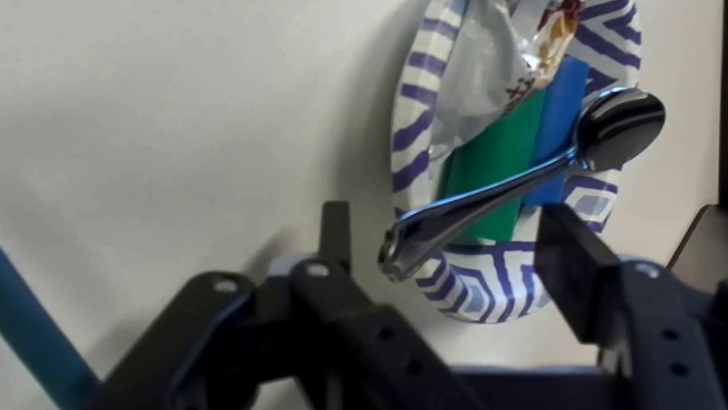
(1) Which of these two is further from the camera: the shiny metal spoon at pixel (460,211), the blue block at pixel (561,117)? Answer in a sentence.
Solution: The blue block is farther.
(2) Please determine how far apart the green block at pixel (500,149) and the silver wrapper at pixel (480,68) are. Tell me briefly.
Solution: 0.053 m
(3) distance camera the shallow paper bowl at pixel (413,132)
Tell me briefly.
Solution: Estimated at 0.166 m.
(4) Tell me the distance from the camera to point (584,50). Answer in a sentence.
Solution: The depth is 0.253 m.
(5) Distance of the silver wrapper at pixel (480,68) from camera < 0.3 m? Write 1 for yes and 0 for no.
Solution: 1
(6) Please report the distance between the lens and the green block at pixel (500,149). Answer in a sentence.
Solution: It's roughly 0.220 m from the lens.
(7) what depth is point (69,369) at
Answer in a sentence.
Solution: I'd estimate 0.119 m.
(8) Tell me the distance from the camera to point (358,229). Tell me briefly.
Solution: Maybe 0.211 m.
